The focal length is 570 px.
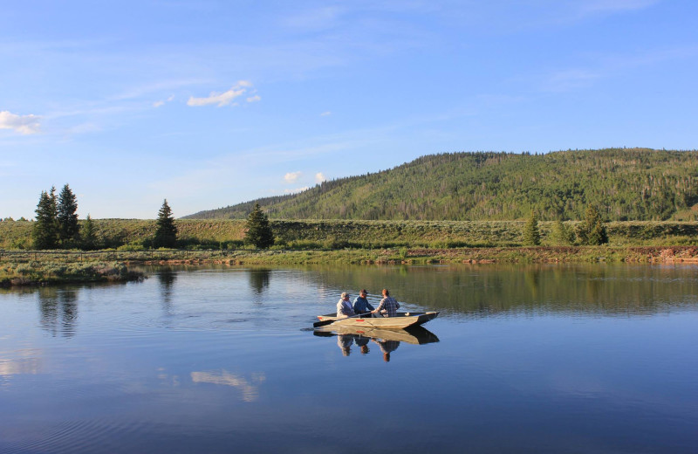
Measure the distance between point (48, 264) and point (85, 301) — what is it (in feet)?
55.7

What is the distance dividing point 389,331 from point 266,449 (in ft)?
36.3

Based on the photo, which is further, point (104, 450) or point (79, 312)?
point (79, 312)

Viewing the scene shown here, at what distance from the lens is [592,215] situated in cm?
6744

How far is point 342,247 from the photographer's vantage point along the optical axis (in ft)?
247

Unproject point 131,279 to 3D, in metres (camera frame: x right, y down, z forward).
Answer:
(-15.72, 3.81, 40.88)

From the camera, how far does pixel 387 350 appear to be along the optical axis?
17.4 m

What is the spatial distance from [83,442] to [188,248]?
69.6 m

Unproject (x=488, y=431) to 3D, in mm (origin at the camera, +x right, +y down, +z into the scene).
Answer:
(2548, 3746, 10367)

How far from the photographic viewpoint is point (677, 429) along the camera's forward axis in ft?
34.1

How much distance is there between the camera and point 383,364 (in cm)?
1559

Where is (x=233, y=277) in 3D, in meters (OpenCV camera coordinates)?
(-8.74, 3.79, 42.81)

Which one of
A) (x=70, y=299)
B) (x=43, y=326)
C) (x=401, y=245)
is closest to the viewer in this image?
(x=43, y=326)

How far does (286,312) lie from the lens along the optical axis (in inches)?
971

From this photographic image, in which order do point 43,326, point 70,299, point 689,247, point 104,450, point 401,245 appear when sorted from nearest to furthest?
1. point 104,450
2. point 43,326
3. point 70,299
4. point 689,247
5. point 401,245

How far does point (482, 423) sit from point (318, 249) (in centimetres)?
6195

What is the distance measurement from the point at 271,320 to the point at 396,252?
42.2 metres

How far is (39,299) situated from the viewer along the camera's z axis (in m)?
29.4

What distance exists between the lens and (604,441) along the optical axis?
9859 mm

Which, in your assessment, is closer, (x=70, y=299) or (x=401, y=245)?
(x=70, y=299)

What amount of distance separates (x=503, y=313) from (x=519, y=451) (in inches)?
572

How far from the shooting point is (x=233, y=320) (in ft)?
74.0

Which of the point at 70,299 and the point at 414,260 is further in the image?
the point at 414,260
